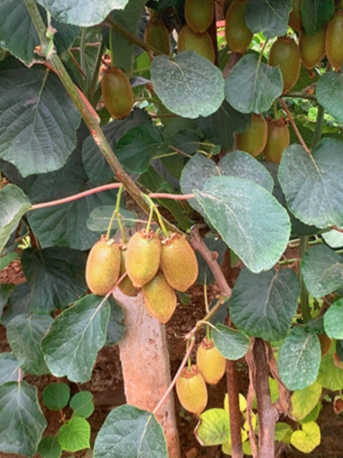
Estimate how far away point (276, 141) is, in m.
0.826
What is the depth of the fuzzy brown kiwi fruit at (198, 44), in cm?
74.3
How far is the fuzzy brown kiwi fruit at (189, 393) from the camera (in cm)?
80.9
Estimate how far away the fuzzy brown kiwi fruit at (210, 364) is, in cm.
80.7
